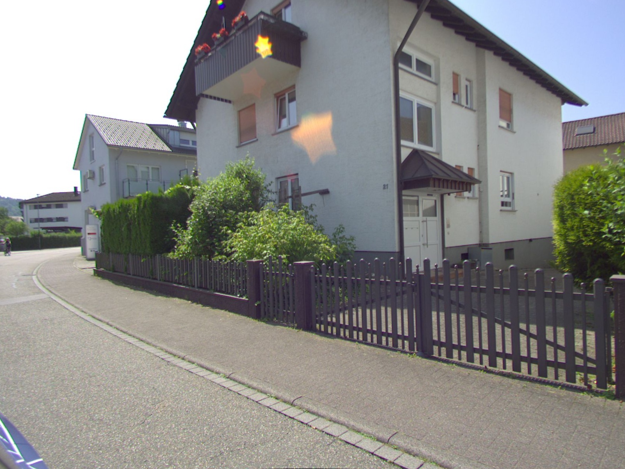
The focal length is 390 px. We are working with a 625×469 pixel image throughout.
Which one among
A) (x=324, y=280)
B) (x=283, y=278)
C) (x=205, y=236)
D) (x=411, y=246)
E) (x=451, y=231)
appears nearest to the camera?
(x=324, y=280)

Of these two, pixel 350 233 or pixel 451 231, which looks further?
pixel 451 231

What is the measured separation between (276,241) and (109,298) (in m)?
5.31

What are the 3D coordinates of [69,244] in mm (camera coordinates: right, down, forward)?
(-38169, 1586, 61146)

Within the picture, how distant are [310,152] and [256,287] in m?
6.08

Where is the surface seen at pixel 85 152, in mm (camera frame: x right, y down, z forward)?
(-17661, -6231, 30287)

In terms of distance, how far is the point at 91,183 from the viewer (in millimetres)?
29048

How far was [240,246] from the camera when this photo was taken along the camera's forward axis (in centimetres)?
721

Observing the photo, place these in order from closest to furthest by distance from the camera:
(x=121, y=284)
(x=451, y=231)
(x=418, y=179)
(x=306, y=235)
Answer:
(x=306, y=235) → (x=418, y=179) → (x=451, y=231) → (x=121, y=284)

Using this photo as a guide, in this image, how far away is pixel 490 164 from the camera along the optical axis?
1252cm

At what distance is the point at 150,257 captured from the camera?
1059cm

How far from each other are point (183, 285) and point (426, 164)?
21.1 ft

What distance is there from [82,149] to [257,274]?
3056 cm

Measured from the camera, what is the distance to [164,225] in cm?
1063

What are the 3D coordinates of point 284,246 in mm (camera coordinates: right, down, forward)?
(-537, 222, 7462)

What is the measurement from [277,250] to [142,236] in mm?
5335

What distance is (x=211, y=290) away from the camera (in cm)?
798

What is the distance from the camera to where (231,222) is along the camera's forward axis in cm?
872

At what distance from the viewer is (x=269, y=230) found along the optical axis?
7.33 m

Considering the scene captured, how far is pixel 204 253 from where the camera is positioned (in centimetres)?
868

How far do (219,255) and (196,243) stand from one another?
65 cm

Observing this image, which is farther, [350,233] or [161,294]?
[350,233]

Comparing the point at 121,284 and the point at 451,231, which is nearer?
the point at 451,231
